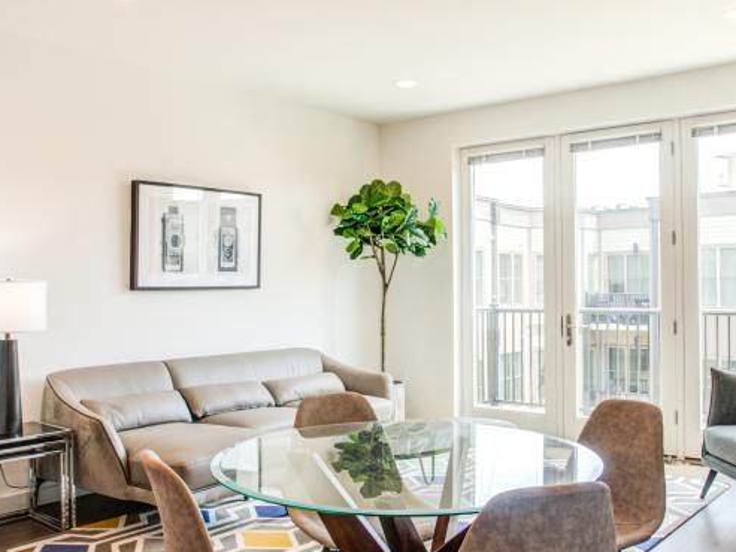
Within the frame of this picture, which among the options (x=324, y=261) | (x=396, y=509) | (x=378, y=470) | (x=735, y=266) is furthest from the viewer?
(x=324, y=261)

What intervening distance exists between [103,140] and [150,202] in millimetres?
452

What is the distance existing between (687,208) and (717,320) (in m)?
0.77

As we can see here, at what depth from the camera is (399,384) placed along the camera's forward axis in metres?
5.91

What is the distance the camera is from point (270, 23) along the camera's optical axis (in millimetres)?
4025

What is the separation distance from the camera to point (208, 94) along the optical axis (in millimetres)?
5200

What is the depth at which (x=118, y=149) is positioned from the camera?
4.68 m

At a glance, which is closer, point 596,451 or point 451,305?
point 596,451

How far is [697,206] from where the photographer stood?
16.7 ft

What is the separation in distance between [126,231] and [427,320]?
2.59 meters

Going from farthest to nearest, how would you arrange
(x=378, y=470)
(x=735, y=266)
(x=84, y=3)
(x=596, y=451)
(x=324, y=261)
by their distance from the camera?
1. (x=324, y=261)
2. (x=735, y=266)
3. (x=84, y=3)
4. (x=596, y=451)
5. (x=378, y=470)

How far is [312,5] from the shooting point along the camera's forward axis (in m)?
3.77

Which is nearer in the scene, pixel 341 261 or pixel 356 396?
pixel 356 396

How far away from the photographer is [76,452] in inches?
153

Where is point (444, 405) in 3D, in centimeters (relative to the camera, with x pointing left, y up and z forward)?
(-61, -104, 616)

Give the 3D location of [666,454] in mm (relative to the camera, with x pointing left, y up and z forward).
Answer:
(-2004, -1197, 5122)

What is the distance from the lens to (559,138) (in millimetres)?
5717

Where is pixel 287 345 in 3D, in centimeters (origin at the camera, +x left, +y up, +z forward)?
(60, -52, 574)

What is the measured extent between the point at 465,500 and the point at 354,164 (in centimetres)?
462

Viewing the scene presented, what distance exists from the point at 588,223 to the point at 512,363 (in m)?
1.25

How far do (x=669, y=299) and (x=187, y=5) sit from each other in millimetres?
3572

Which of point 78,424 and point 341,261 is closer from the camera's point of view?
point 78,424

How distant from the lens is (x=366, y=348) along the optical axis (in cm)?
644
